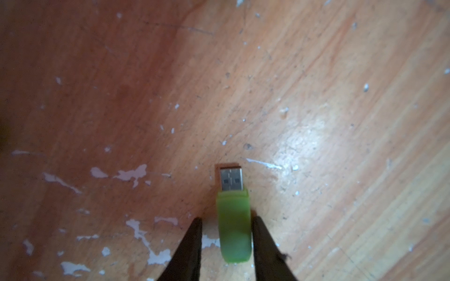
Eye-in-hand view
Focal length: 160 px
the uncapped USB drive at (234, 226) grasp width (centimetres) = 1.8
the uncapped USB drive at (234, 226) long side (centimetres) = 5.2
